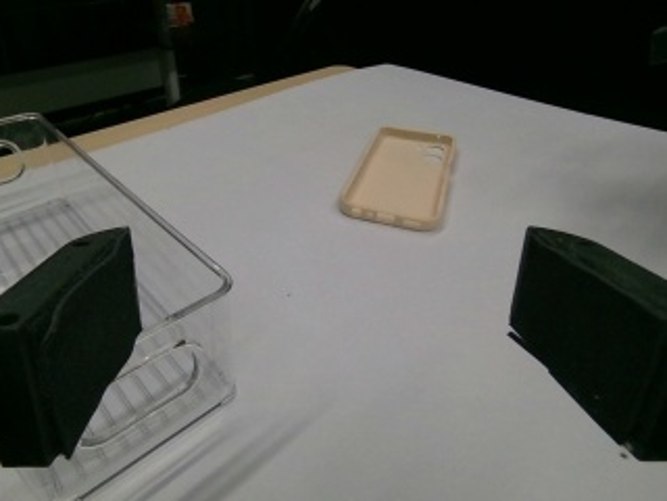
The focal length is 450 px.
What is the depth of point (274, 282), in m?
0.295
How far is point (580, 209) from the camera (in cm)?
37.6
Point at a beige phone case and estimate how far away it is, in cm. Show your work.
Location: (397, 182)
Edge pixels: (356, 169), (446, 185)
Span in pixels = √((446 − 356)² + (185 − 169)²) = 91 px
Physical span ≈ 8.1 cm
Distance from the camera = focal length × physical span ÷ span in pixels = 450 × 8.1 ÷ 91 = 40.1 cm
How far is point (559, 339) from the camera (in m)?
0.083
